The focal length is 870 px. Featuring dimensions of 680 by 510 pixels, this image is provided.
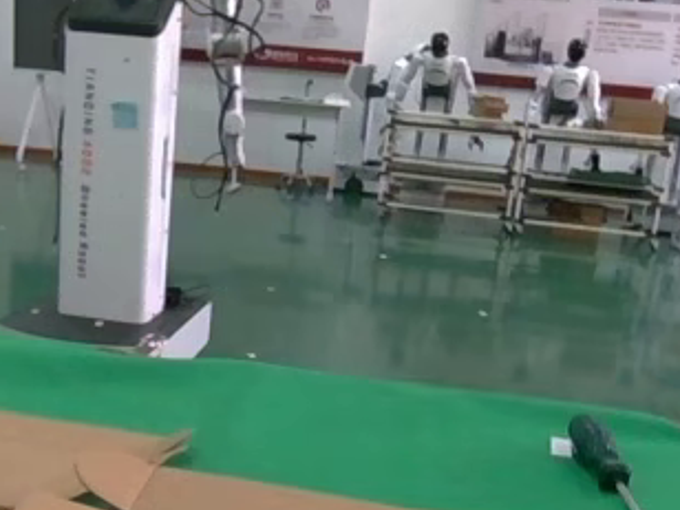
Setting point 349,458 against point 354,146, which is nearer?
point 349,458

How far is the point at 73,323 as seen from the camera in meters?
2.528

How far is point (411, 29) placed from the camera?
671.7 cm

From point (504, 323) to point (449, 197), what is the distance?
2621mm

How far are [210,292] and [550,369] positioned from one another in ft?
5.181

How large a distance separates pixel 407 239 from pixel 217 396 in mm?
5003

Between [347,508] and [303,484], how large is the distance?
0.525 ft

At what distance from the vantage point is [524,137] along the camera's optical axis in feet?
21.025

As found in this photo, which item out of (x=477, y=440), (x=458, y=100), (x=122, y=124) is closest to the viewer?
(x=477, y=440)

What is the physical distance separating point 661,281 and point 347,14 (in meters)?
3.050

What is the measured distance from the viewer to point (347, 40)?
672.8 centimetres

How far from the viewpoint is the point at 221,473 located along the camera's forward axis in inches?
23.64

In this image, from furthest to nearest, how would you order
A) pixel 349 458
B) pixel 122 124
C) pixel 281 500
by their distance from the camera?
pixel 122 124 > pixel 349 458 > pixel 281 500

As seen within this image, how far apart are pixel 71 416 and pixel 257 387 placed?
172 millimetres

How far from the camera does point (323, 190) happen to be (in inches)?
273.72

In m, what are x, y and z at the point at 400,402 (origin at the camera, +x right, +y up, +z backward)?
(0.053, -0.132, -0.766)

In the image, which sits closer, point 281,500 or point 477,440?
point 281,500

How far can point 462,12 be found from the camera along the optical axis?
21.870 feet

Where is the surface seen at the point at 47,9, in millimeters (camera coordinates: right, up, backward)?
(-2244, 1868, -6653)

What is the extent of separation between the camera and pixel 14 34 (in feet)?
22.949

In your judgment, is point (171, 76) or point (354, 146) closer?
point (171, 76)

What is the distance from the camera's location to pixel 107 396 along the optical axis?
2.330 ft

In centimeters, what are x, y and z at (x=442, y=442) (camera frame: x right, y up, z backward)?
(8.2, -15.2, -69.4)
